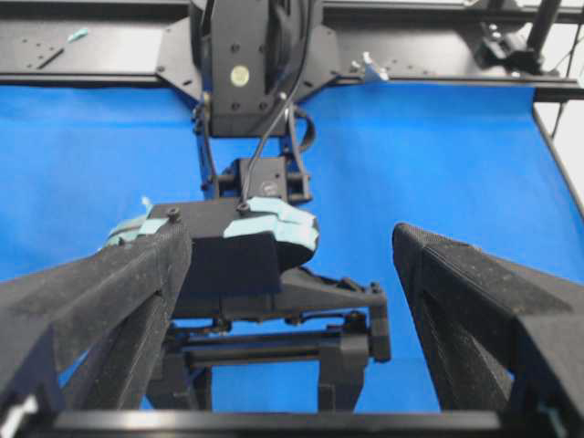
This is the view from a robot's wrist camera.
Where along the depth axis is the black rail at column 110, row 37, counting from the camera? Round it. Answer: 70 centimeters
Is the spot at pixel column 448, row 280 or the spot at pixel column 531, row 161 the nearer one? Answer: The spot at pixel column 448, row 280
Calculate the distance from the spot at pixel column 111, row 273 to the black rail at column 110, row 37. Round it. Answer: 65 centimeters
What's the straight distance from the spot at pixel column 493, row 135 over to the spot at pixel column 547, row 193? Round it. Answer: 9 centimeters
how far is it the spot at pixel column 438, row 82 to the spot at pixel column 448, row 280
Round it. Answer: 54 centimeters
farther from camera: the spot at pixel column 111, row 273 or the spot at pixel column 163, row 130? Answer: The spot at pixel column 163, row 130
